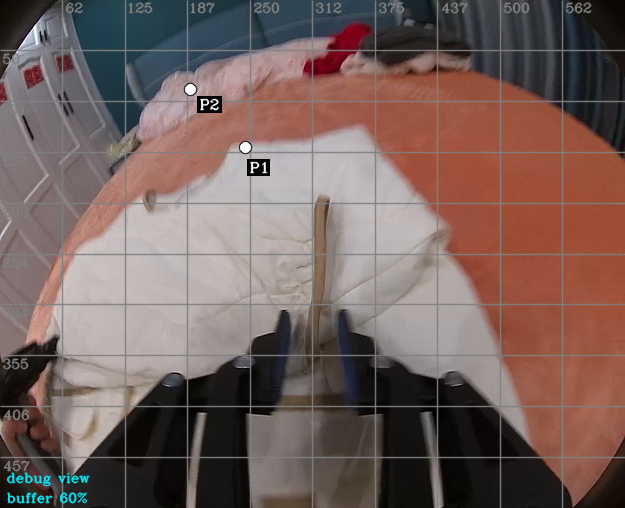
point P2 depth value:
889 millimeters
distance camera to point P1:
303 millimeters
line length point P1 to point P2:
1040 millimeters
